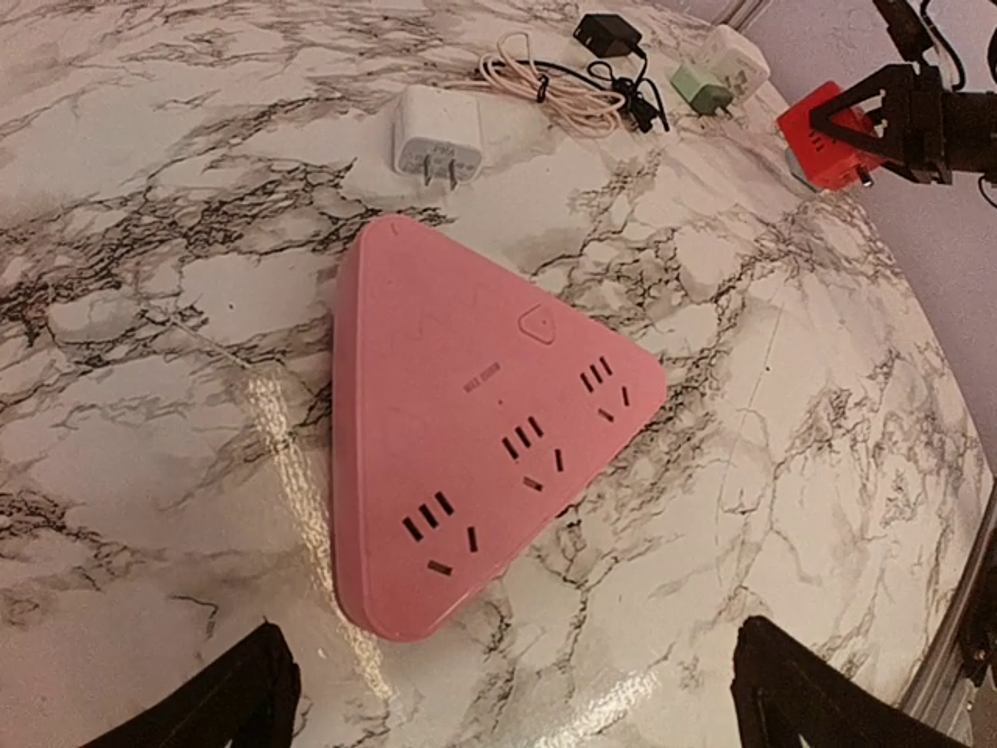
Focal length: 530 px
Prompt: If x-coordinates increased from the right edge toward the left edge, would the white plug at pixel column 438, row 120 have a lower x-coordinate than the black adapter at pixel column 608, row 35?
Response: no

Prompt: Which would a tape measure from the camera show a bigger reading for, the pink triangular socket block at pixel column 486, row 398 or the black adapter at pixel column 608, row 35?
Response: the black adapter

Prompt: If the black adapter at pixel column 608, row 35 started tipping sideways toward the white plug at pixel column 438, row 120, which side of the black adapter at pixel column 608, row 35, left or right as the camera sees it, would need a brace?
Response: left

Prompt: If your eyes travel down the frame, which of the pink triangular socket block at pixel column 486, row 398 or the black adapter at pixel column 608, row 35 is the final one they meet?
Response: the pink triangular socket block

